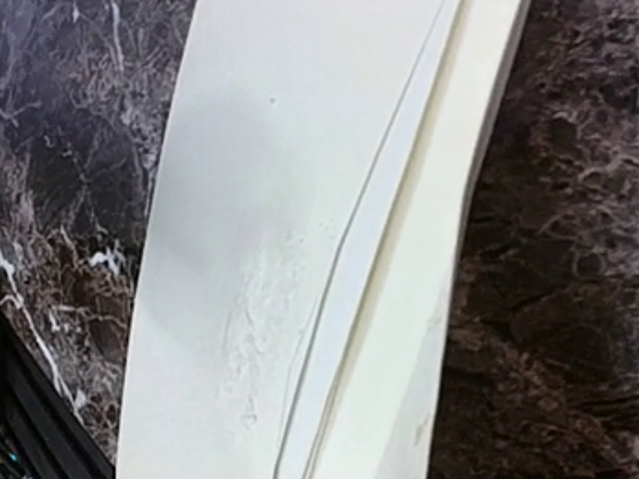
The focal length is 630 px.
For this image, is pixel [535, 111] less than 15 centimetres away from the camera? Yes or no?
yes
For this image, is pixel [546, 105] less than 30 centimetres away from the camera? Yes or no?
yes
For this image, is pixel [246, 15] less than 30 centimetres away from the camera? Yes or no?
yes
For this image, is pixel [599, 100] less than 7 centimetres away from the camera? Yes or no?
no
